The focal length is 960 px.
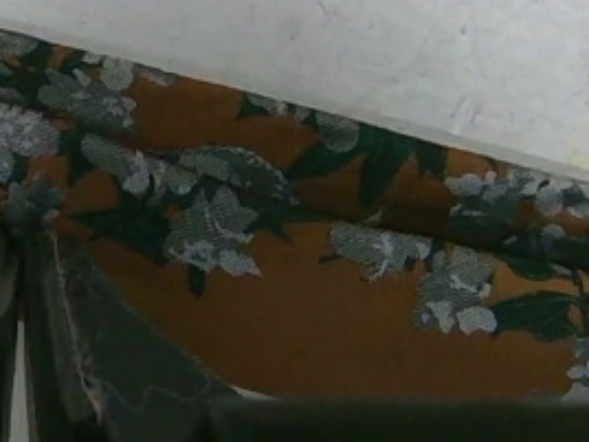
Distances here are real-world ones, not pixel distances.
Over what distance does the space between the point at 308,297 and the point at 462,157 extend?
0.113ft

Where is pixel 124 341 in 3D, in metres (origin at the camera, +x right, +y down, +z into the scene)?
(-0.017, 0.012, 0.096)

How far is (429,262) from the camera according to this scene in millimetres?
163

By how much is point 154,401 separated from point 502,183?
0.331 ft

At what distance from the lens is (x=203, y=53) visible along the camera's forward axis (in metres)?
0.151

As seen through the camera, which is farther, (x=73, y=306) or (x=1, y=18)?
(x=1, y=18)

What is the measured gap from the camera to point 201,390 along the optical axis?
86 mm

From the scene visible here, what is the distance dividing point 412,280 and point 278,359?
0.025m

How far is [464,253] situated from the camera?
165 millimetres

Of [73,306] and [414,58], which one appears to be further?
[414,58]

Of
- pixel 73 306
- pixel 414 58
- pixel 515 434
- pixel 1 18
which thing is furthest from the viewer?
pixel 414 58

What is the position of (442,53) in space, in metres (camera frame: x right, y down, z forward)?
(0.023, -0.027, 0.163)

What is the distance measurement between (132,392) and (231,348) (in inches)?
2.98

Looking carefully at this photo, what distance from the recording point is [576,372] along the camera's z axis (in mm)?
172

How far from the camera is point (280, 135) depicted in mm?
157

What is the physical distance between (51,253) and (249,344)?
0.041 m

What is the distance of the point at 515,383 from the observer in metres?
0.171

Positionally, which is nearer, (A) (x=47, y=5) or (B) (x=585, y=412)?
(B) (x=585, y=412)

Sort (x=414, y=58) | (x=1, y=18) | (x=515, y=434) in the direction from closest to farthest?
(x=515, y=434) < (x=1, y=18) < (x=414, y=58)

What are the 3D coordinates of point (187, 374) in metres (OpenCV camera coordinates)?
(-0.010, 0.014, 0.089)

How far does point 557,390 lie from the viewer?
0.173m

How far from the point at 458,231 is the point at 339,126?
0.027m

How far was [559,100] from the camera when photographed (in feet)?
0.560
